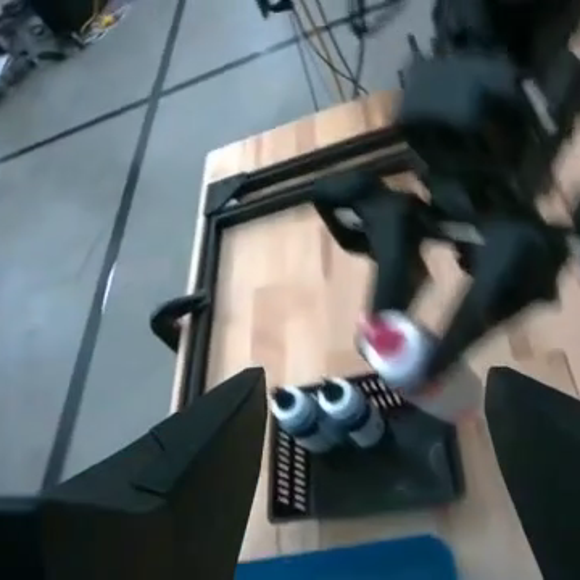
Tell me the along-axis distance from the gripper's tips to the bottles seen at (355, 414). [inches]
9.7
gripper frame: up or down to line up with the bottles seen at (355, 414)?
down
